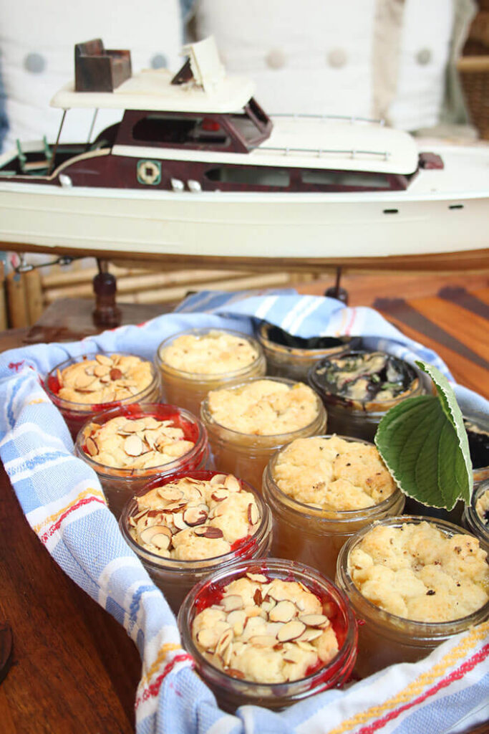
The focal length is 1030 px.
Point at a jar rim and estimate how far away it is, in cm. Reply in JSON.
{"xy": [298, 575], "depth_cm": 51.9}
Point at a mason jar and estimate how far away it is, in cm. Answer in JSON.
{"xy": [279, 691], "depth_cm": 46.0}
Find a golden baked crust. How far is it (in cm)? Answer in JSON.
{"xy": [265, 631], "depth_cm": 48.9}
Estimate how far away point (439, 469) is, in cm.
59.5
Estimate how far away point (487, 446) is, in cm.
63.4
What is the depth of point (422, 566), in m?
0.537
